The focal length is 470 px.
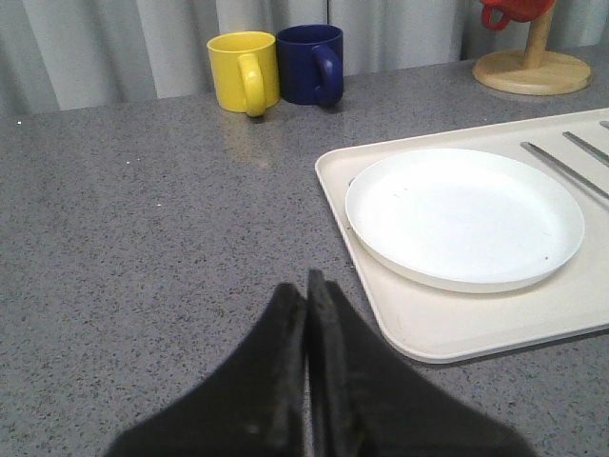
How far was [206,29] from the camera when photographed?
0.654 meters

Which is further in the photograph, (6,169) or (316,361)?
(6,169)

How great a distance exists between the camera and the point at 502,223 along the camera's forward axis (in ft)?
1.269

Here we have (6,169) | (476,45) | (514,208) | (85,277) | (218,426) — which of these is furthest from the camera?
(476,45)

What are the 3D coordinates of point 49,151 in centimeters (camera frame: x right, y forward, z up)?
(-30.4, 55.8, 6.6)

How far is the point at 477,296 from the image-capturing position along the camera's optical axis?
1.072ft

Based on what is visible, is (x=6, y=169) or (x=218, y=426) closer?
(x=218, y=426)

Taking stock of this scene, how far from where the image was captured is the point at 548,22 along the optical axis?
603 mm

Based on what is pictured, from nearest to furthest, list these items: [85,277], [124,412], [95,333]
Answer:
[124,412] → [95,333] → [85,277]

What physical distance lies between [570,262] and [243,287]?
244 millimetres

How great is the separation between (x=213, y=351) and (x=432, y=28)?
566 millimetres

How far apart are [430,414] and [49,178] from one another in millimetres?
534

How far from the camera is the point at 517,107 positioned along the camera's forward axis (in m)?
0.570

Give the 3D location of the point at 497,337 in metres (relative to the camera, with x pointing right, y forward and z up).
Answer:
(0.122, 0.299, -0.083)

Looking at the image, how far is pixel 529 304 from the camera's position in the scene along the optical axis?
0.319 metres

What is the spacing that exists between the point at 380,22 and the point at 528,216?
1.367 ft

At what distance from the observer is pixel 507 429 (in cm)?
6.0

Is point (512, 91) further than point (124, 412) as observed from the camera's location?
Yes

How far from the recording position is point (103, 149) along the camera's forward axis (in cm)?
55.2

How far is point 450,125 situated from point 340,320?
48.9cm

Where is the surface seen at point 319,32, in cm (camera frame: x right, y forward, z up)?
(1.9, 63.7, 23.7)

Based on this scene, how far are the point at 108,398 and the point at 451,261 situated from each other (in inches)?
9.90

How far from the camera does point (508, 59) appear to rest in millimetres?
669
